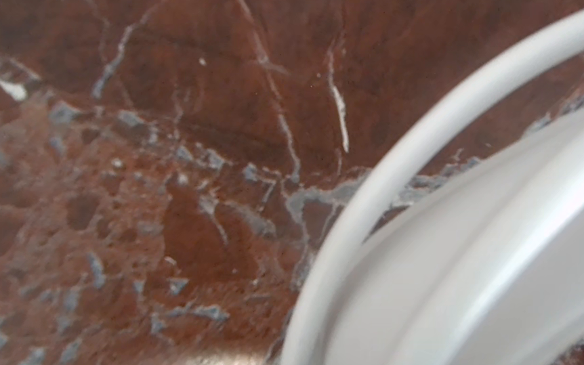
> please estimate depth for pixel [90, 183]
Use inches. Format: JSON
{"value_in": 3.7}
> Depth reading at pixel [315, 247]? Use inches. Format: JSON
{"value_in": 4.1}
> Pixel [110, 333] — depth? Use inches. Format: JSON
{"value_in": 4.0}
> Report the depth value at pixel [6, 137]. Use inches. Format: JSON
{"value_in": 3.5}
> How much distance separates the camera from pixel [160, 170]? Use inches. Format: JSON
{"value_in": 3.7}
